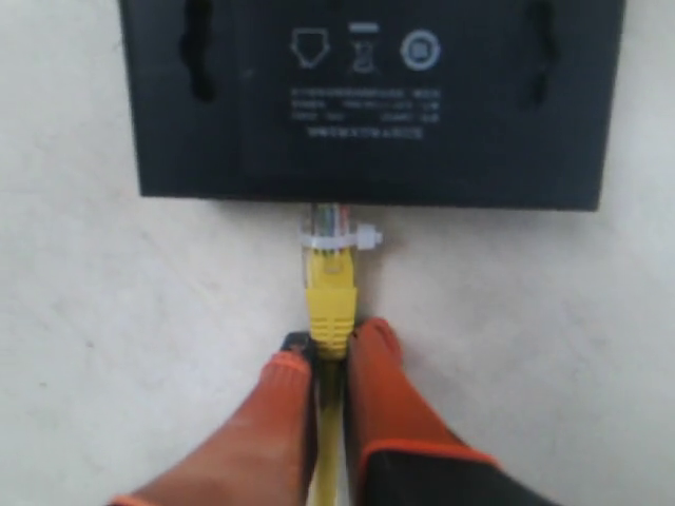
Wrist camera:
Input: Which lies at a shorter distance from the camera: pixel x=150, y=118 or pixel x=596, y=465?
Output: pixel x=150, y=118
Input: Roughly how far is pixel x=150, y=118 from pixel x=596, y=465 in the actual scene in millimeters?
Output: 132 millimetres
Input: So how far away from us is pixel x=456, y=316 in this picture in millimeters?
Output: 123 millimetres
Input: How far off is pixel x=185, y=227 from pixel x=180, y=286 in millimeters?
Output: 15 millimetres
Input: Which one's further back, pixel x=385, y=451 or pixel x=185, y=227?
Output: pixel x=185, y=227
